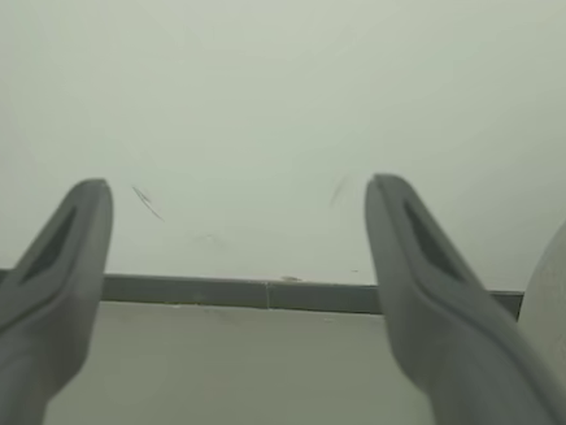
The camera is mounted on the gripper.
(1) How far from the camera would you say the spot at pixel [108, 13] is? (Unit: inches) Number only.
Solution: 31.1
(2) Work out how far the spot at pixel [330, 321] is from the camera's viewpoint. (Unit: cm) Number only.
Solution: 95.6
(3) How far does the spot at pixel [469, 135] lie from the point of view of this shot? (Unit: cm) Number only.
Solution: 81.2
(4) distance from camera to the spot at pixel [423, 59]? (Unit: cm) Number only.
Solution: 77.2
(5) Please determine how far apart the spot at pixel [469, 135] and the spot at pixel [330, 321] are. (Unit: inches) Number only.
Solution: 13.0
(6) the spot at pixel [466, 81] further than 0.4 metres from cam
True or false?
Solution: True
